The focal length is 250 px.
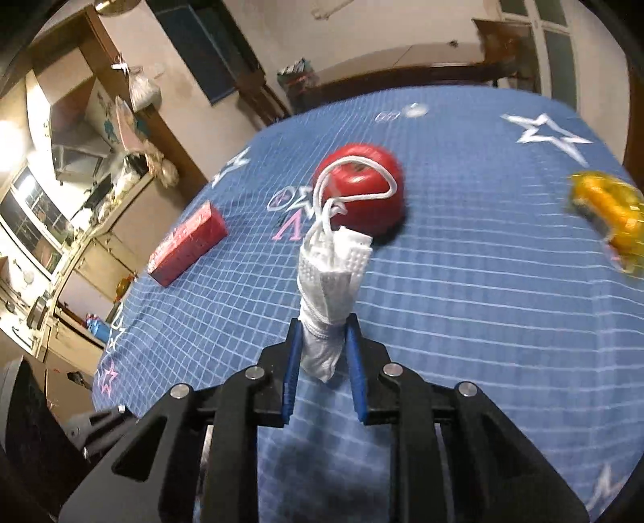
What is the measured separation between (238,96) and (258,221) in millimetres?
1649

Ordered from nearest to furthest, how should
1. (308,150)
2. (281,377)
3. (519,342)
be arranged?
(281,377) → (519,342) → (308,150)

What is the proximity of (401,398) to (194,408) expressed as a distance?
0.212 feet

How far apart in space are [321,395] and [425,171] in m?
0.242

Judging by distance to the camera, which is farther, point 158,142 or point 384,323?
point 158,142

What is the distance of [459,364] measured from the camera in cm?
12.6

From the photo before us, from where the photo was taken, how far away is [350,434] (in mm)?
125

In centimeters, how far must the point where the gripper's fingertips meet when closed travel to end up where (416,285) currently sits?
8.1

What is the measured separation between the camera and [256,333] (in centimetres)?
20.0

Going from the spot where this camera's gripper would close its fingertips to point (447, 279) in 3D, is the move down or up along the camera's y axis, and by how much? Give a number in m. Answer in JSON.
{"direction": "up", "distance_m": 0.028}

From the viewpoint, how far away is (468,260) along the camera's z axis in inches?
6.47

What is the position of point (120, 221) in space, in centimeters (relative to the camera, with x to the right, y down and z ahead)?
(-119.1, -26.3, 106.1)

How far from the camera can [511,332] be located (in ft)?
0.398

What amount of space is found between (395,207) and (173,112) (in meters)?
1.462

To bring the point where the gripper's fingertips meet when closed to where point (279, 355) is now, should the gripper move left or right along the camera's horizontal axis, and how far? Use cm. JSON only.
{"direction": "left", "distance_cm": 1.8}

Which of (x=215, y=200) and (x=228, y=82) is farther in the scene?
(x=228, y=82)

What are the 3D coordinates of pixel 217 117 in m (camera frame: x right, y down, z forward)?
(-0.690, -0.959, 1.263)

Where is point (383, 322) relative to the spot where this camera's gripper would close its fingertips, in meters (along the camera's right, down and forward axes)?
(0.039, 0.002, 0.034)

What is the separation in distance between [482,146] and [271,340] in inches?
12.66

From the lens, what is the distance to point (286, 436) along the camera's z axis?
0.448 feet

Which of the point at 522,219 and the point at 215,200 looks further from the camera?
the point at 215,200

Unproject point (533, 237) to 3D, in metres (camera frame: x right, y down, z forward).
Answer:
(0.172, -0.024, 0.149)

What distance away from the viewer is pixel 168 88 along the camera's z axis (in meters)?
0.911

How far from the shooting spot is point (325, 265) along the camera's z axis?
94mm

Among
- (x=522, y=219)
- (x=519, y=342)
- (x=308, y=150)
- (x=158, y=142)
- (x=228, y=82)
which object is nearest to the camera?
(x=519, y=342)

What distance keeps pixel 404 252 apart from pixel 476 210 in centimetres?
8.2

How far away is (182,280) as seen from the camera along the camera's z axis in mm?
314
